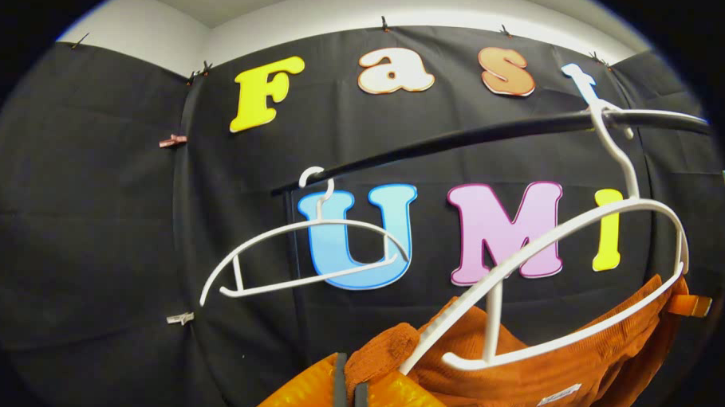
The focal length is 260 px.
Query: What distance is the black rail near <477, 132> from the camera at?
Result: around 0.216 metres
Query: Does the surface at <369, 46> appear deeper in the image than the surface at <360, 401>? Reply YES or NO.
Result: YES
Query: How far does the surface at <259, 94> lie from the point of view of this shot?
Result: around 0.752 metres
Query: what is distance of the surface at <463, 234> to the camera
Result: around 0.618 metres
